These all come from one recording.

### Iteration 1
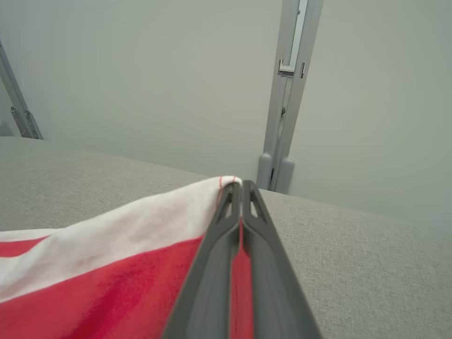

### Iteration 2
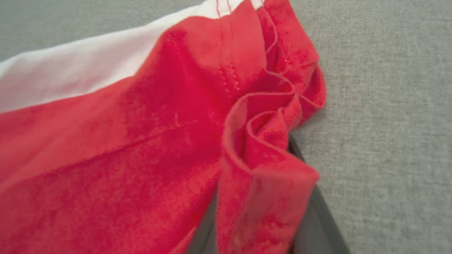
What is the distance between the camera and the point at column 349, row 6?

12.6 cm

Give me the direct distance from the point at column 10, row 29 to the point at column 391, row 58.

25.4 cm

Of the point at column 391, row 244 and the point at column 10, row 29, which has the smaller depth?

the point at column 391, row 244

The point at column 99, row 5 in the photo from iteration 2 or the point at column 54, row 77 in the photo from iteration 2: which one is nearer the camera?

the point at column 54, row 77 in the photo from iteration 2

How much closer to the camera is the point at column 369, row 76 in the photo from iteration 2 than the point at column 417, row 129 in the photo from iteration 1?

43.3 cm

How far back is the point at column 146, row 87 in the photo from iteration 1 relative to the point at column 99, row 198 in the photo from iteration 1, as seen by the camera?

38.7 cm

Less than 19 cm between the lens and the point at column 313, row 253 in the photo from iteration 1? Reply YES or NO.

NO

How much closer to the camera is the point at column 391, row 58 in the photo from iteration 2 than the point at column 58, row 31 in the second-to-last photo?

58.9 cm

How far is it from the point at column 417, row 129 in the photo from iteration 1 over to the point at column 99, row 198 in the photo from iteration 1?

67.4 cm

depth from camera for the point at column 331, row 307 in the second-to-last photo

21.7 cm

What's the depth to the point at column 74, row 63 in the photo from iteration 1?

73.3 cm

